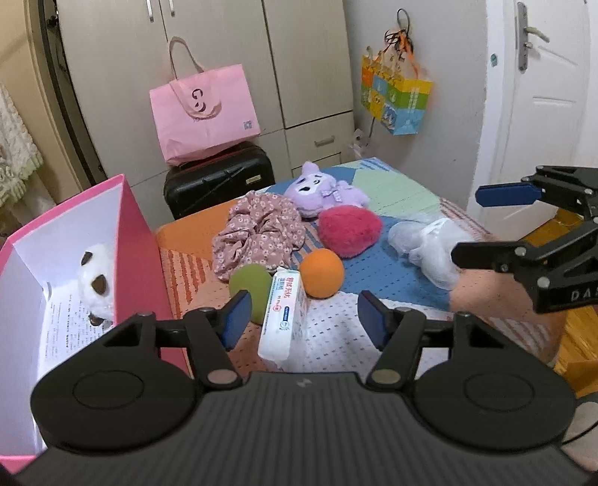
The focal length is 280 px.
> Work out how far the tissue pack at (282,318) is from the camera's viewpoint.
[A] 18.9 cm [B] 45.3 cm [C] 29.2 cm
A
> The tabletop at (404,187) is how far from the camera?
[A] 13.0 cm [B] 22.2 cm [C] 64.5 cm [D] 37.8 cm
D
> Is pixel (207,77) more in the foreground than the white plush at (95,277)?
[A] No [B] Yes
A
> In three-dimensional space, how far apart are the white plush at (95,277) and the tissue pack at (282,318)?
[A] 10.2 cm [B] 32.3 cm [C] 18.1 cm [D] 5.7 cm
C
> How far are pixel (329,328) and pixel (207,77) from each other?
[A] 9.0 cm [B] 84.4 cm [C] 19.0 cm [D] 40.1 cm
B
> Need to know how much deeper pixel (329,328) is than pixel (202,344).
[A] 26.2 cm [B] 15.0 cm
B
